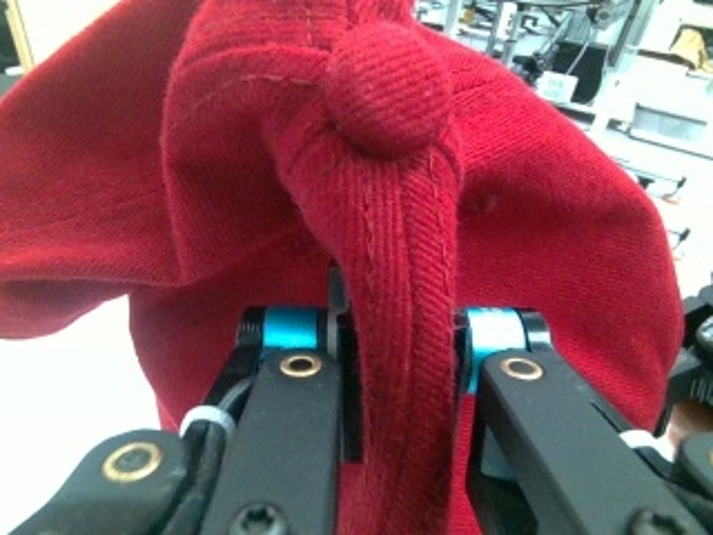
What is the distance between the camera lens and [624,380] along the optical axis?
13.3cm

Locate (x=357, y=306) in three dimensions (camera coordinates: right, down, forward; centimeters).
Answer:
(0.0, 0.6, 7.8)

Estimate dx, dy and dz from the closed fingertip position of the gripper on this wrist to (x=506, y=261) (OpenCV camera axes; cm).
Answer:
(3.4, -0.9, 1.2)

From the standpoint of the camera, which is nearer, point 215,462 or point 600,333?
point 215,462

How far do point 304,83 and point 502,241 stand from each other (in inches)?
2.66

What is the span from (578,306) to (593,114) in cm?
326.0

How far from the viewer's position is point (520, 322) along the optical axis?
88 mm

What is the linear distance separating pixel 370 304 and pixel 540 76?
3.43 metres

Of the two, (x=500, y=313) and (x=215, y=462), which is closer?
(x=215, y=462)

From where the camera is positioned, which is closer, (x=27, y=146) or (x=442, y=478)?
(x=442, y=478)

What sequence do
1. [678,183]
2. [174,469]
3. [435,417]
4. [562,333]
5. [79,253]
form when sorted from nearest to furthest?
[174,469]
[435,417]
[79,253]
[562,333]
[678,183]

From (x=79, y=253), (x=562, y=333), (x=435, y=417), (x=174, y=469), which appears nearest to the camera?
(x=174, y=469)

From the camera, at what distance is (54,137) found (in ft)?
0.38

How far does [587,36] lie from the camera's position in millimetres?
2944

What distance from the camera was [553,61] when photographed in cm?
303.5

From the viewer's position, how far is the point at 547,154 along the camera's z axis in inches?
4.25

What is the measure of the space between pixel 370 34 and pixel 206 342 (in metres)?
0.09

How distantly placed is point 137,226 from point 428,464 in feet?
0.29

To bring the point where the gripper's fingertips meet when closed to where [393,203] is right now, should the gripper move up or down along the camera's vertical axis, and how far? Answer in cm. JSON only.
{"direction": "up", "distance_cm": 1.7}

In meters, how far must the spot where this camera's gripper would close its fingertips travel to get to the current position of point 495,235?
0.04

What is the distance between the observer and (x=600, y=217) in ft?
0.40

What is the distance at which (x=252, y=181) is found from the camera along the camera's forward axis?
0.11 m

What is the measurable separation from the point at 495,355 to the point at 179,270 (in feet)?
0.23

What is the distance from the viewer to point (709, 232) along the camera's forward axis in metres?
2.03

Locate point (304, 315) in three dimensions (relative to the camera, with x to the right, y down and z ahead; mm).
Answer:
(-9, 9, 87)

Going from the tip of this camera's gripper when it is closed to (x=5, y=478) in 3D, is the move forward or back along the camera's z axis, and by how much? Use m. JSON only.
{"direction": "forward", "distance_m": 0.185}

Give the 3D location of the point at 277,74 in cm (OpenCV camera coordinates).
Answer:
(-1.3, -3.2, 7.9)
